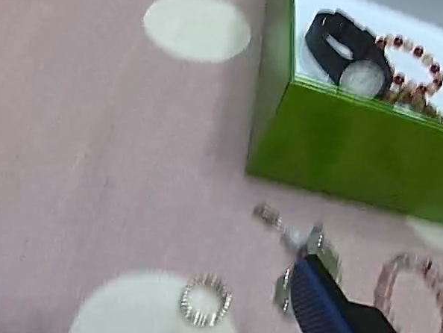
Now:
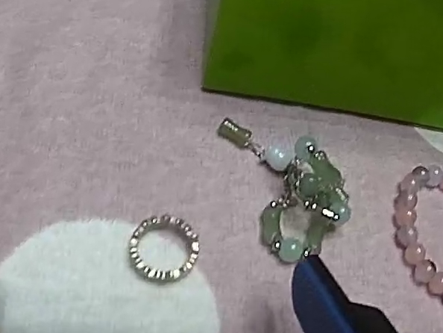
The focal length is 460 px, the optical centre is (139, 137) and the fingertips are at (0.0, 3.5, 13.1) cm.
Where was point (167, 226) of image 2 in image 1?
[209, 285]
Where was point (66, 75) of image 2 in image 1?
[135, 148]
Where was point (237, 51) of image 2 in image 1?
[277, 141]
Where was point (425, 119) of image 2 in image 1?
[418, 211]
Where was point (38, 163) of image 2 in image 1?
[110, 223]
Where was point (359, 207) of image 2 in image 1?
[350, 279]
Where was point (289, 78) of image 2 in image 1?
[314, 175]
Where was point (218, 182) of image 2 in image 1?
[248, 253]
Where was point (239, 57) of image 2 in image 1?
[278, 146]
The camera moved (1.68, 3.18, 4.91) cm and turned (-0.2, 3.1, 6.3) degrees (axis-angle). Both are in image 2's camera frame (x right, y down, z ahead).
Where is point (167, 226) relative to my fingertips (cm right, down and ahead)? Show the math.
Match in image 1: (209, 285)
Lens distortion: too large to triangulate
Depth ≈ 14.6 cm
Right of the camera = (x - centre x) × depth / focal length = (167 - 139) × 14.6 / 460 = 0.9 cm
Down from the camera = (y - centre y) × depth / focal length = (226 - 137) × 14.6 / 460 = 2.8 cm
Offset = (right, down, depth) - fingertips = (0.9, 2.8, 14.6) - (0.0, 3.5, 13.1) = (0.9, -0.7, 1.5) cm
Between the fingers? no
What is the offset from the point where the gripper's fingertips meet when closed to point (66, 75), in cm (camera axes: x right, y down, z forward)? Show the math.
Match in image 1: (135, 148)
Lens distortion: small
Corrected for the turn = (135, 148) rotated by (0.2, -3.1, -6.3) degrees = (111, 148)
Disparity in y = 148 - 75 = 73 px
Pixels from centre = 148 - 137 = 11 px
Depth = (focal length × move down - pixels from centre × move ahead) / disparity = (460 × 3.18 - 11 × 4.91) / 73 = (1462.8 - 54.01) / 73 = 1408.79 / 73 = 19.3 cm
Right of the camera = (x - centre x) × depth / focal length = (66 - 139) × 19.3 / 460 = -3.1 cm
Down from the camera = (y - centre y) × depth / focal length = (75 - 137) × 19.3 / 460 = -2.6 cm
Offset = (right, down, depth) - fingertips = (-3.1, -2.6, 19.3) - (0.0, 3.5, 13.1) = (-3.1, -6.1, 6.2) cm
Between the fingers? no
